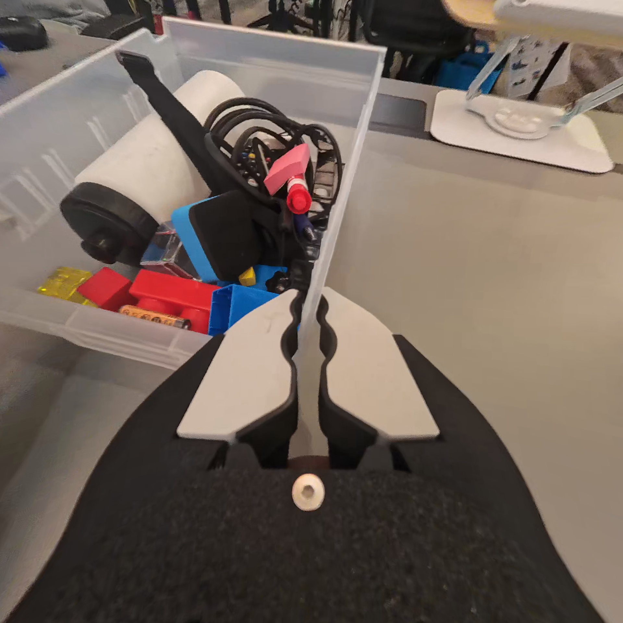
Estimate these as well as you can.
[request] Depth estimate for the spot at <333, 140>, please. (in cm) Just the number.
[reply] 21.9
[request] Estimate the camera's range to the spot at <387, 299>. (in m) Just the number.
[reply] 0.221
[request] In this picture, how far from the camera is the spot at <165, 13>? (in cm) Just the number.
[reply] 199.4
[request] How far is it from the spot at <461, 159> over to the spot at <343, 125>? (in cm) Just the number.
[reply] 16.3
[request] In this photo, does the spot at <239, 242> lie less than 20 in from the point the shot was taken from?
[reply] yep
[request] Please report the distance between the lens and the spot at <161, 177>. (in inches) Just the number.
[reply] 7.5
